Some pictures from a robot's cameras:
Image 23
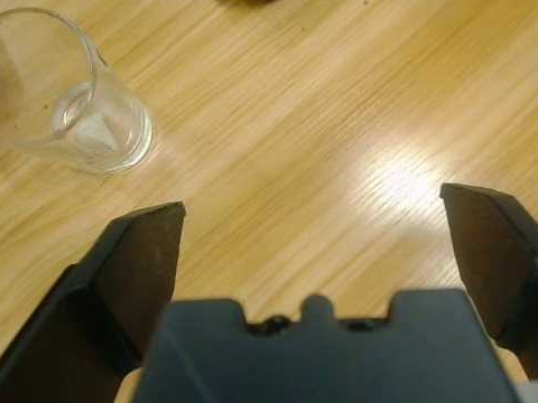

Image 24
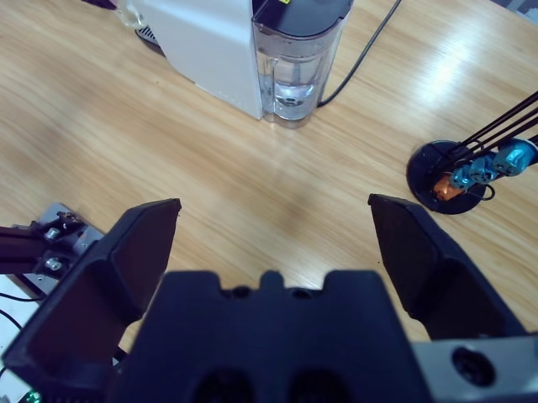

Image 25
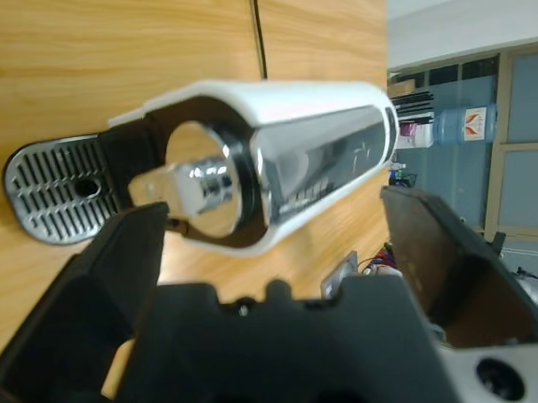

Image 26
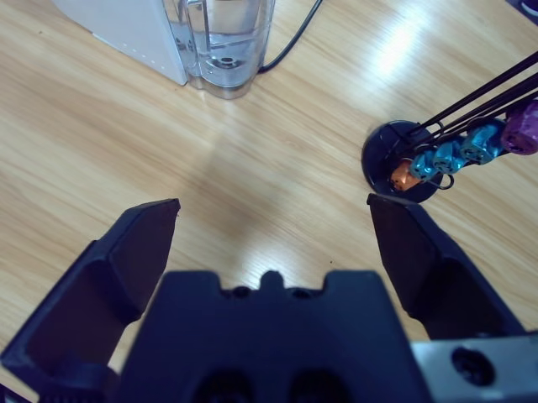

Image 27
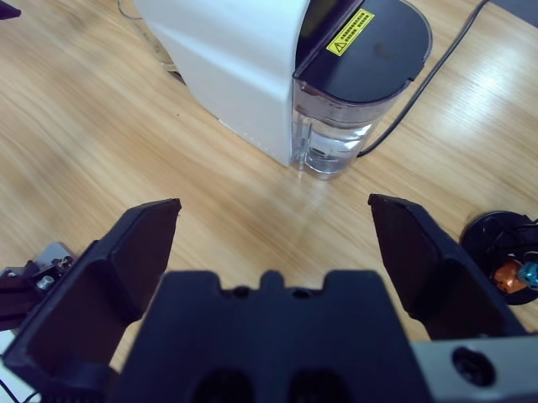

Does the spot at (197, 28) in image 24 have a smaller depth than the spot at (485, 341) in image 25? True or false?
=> False
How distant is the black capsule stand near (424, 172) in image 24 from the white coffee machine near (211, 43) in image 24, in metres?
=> 0.325 meters
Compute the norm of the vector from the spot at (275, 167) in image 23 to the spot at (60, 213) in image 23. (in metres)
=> 0.156 meters
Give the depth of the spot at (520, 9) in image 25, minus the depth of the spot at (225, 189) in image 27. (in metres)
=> 0.845 meters
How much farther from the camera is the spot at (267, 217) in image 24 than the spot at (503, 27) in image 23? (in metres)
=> 0.096 meters
